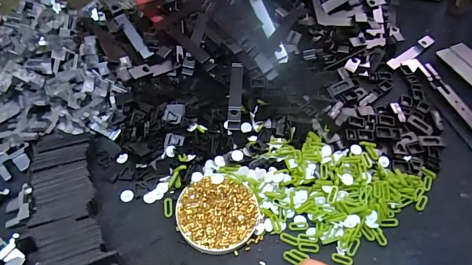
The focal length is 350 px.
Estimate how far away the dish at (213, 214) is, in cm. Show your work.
Endpoints: (175, 216), (262, 216)
True size ≈ 8.2 cm
Size in the image = 262 − 175 = 87 px
Depth = focal length × true size ÷ size in the image = 350 × 8.2 ÷ 87 = 33.0 cm
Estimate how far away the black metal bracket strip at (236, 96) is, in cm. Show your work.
Endpoints: (237, 62), (233, 130)
True size ≈ 7.8 cm
Size in the image = √((237 − 233)² + (130 − 62)²) = 68 px
Depth = focal length × true size ÷ size in the image = 350 × 7.8 ÷ 68 = 40.1 cm
